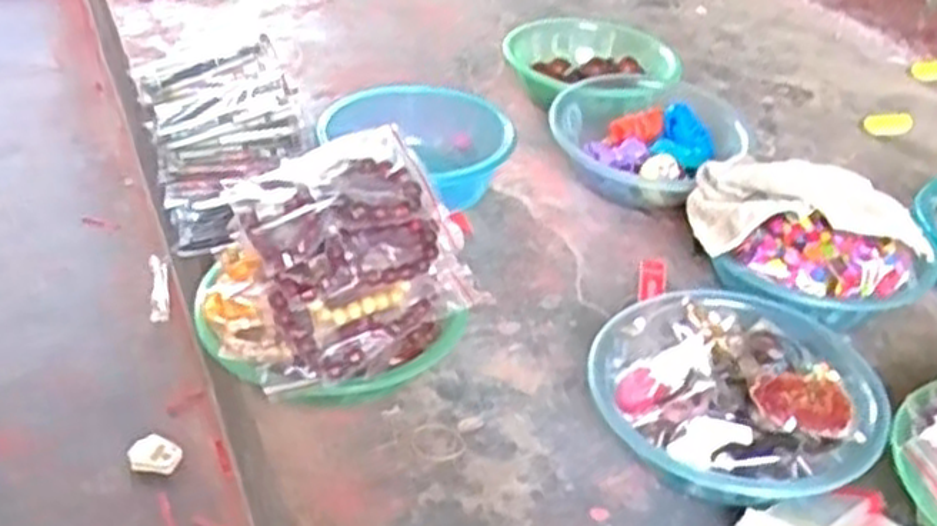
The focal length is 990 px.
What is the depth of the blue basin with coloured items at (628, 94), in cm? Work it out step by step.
Endpoints: (548, 121), (749, 148)
Actual size: about 23.9 cm
Size in pixels = sqrt((749 - 548)^2 + (148 - 121)^2) = 203 px
Depth = focal length * actual size / size in pixels = 990 * 23.9 / 203 = 116.6 cm
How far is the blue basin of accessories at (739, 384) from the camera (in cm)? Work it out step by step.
Endpoints: (591, 397), (889, 397)
Actual size: about 25.4 cm
Size in pixels = 889 - 591 = 298 px
Depth = focal length * actual size / size in pixels = 990 * 25.4 / 298 = 84.4 cm
